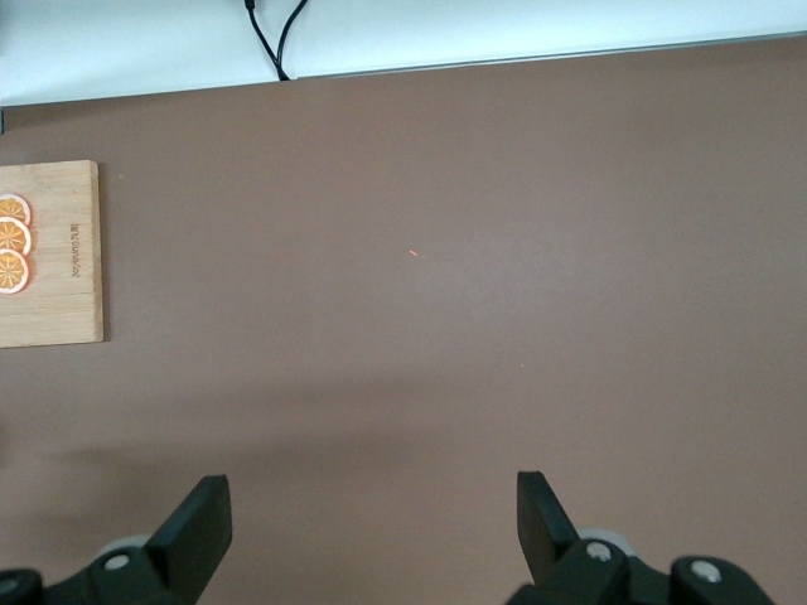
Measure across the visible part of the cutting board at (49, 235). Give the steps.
True size ≈ 23.5 cm
Edges: (47, 164), (52, 343)
Size in the image = sqrt((52 - 47)^2 + (343 - 164)^2) = 179 px
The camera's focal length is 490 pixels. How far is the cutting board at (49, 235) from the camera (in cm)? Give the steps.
Depth = focal length * true size / size in the image = 490 * 23.5 / 179 = 64.3 cm
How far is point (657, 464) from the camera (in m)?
0.59
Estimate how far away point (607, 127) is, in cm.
61.5
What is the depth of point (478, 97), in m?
0.63
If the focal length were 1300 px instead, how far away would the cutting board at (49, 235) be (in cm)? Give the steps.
Depth = focal length * true size / size in the image = 1300 * 23.5 / 179 = 170.7 cm
